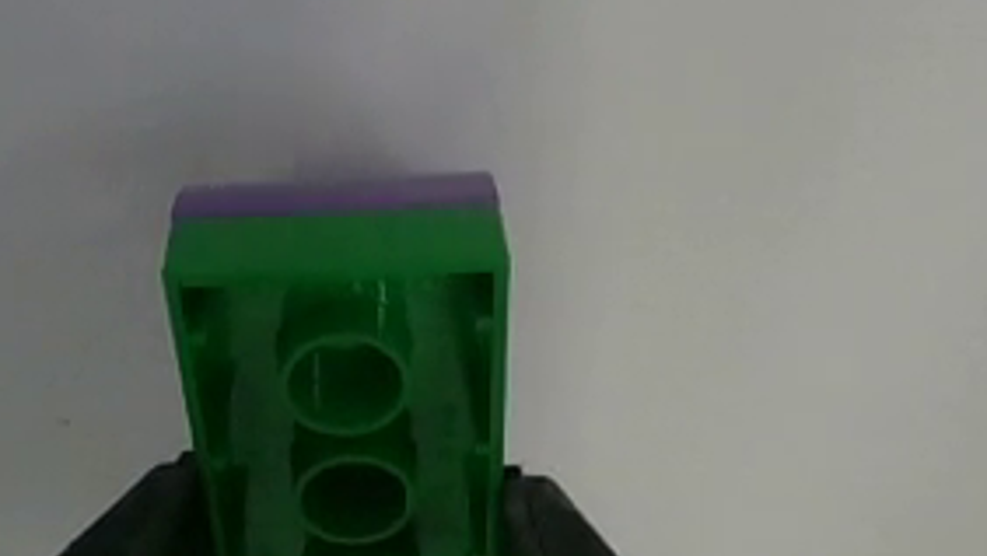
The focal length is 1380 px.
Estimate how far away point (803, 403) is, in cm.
19.6
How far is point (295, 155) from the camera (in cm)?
16.2
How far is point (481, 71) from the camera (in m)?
0.159
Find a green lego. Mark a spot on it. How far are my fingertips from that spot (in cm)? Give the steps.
Where the fingertips would meet: at (356, 501), depth ≈ 14.9 cm
Green lego: at (341, 312), depth ≈ 13.1 cm
Ahead = object depth - fingertip depth = 13.1 - 14.9 = -1.8 cm
Right of the fingertips ≈ -0.1 cm
Down from the fingertips ≈ -2.0 cm
Total distance = √(ahead² + right² + down²) = √((-1.8)² + (-0.1)² + (-2.0)²) = 2.7 cm
